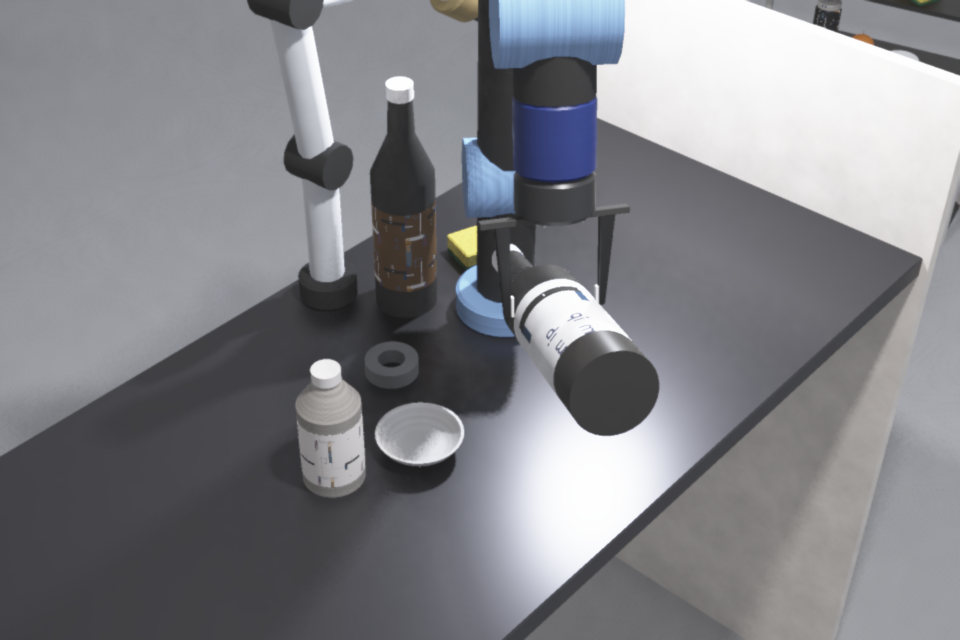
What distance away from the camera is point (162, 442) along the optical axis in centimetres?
149.1

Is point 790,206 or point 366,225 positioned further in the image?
point 366,225

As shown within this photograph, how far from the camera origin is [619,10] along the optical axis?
3.464 feet

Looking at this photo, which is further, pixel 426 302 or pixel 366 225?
pixel 366 225

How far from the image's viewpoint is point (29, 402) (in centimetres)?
287.4

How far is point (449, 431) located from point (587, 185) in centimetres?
44.7

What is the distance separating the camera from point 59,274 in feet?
10.596

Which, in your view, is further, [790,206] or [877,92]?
[790,206]

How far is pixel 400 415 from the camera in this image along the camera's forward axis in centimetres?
150.4

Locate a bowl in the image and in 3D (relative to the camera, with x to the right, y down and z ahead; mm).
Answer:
(419, 434), at (-67, 126, 1498)

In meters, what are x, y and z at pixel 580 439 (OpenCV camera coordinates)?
(0.111, 0.132, 1.500)

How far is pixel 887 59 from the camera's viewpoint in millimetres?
1672

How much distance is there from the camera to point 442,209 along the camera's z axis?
185.4cm

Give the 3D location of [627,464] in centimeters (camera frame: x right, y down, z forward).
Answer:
(15.9, 15.6, 146.9)

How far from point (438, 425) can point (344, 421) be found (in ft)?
0.536

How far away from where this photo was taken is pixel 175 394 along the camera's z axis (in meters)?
1.553

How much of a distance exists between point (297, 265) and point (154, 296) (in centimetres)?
34.3

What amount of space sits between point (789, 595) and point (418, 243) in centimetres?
104.1
